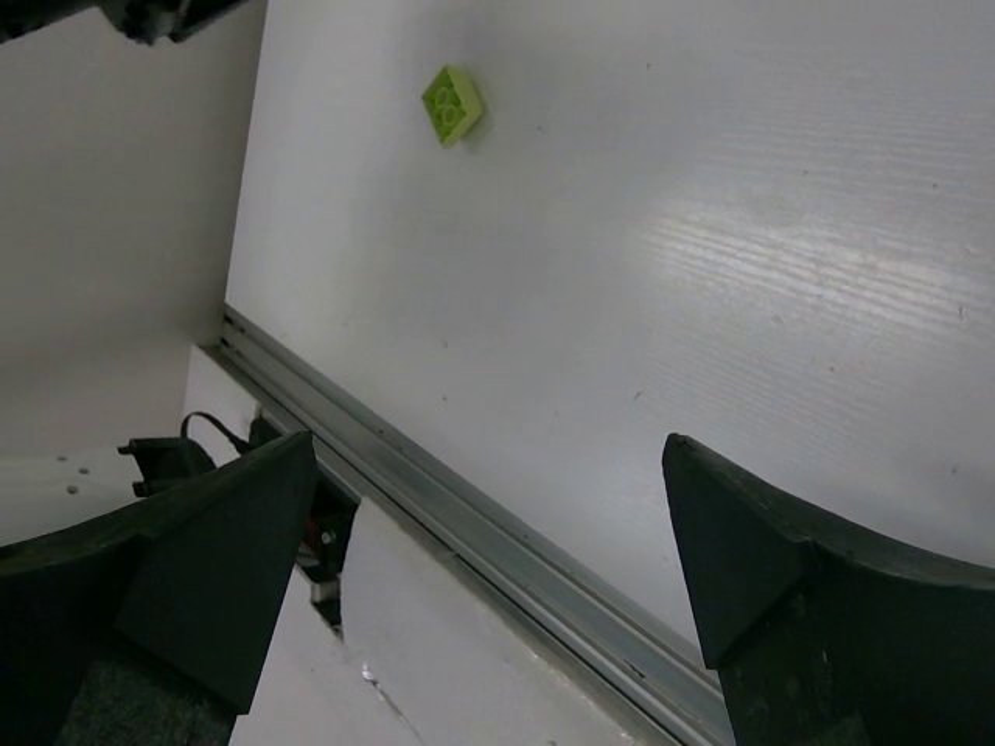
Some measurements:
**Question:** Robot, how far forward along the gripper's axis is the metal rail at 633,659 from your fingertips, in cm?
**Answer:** Approx. 1.5 centimetres.

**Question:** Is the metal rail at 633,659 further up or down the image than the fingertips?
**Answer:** Down.

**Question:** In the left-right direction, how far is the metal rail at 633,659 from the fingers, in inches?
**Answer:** 3.0 inches to the right.

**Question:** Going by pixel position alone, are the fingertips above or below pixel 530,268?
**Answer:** Below.

